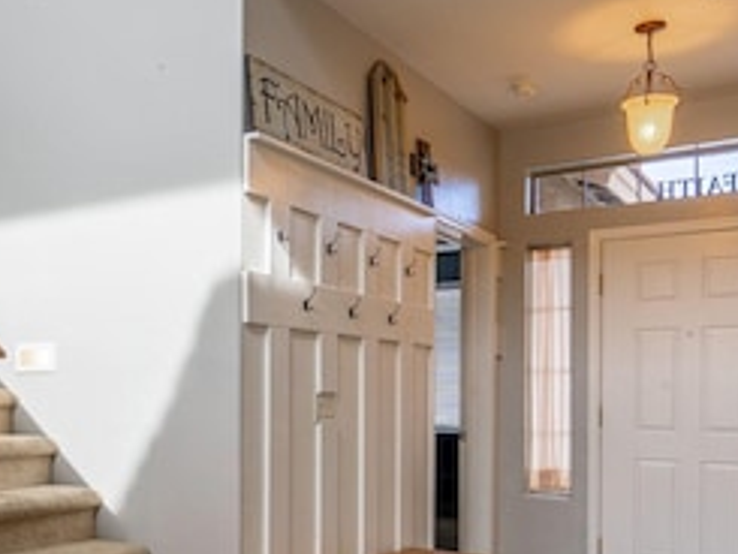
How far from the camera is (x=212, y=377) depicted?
125 inches

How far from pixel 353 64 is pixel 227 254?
4.23 ft

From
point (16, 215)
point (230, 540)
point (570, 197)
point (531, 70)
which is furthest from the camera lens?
point (570, 197)

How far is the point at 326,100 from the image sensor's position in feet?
12.5

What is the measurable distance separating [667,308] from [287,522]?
2743 millimetres

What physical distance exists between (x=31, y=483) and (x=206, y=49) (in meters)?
1.80

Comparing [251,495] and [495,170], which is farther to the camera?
[495,170]

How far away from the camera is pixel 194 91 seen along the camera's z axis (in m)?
3.34

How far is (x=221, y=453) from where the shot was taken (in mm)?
3118

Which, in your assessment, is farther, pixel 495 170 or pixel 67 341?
pixel 495 170

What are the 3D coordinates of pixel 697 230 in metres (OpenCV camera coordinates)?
(1.70, -0.21, 5.14)

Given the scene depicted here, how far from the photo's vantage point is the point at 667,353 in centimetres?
513

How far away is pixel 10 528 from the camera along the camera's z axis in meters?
2.94

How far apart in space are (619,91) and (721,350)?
4.78 ft

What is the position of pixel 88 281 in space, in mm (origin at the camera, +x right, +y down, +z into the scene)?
(-1126, 20, 3488)

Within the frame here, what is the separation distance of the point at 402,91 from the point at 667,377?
2137 millimetres

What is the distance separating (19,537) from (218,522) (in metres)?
0.71

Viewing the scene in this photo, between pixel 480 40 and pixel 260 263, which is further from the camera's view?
pixel 480 40

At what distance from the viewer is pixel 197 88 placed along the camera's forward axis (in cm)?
334

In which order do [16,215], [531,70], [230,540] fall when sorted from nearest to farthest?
[230,540]
[16,215]
[531,70]

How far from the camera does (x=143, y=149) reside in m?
3.43

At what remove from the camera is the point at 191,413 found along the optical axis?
10.5 feet

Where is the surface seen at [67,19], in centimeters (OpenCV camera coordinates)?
(-124, -104, 368)
